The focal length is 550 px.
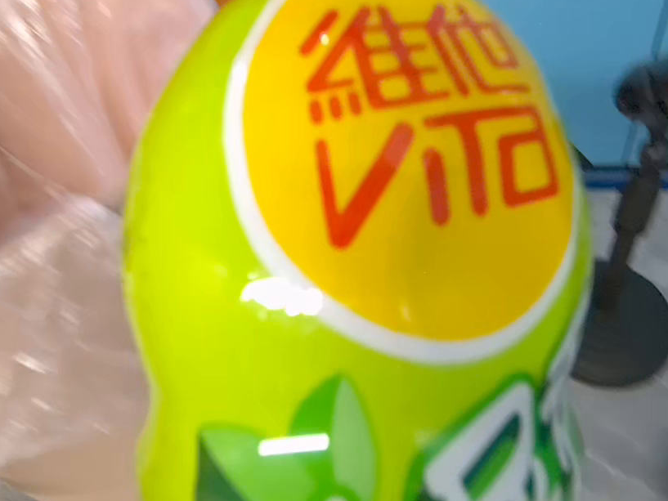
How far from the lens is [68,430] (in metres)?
0.231

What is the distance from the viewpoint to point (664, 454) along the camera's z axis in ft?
1.262

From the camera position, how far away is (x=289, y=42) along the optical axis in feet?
0.201

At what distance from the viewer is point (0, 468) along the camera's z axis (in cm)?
21.7

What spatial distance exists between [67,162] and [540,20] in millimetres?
393

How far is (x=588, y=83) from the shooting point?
0.496 m

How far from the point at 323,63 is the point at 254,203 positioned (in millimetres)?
17

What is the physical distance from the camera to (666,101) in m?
0.284

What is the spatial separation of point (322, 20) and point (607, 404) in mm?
431

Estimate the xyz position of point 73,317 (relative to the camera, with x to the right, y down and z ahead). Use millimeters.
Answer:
(-91, 22, 202)

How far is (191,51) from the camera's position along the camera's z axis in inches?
2.68

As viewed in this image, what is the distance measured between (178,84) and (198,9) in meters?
0.229

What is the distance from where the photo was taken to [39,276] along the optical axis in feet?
0.619

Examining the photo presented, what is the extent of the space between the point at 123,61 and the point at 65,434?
0.695ft

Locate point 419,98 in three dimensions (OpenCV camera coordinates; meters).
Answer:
(0.009, -0.016, 0.059)

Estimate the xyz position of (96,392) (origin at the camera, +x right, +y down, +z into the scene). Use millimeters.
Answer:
(-93, 52, 228)

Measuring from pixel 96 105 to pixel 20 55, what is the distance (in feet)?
0.159

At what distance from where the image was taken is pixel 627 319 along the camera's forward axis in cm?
43.5
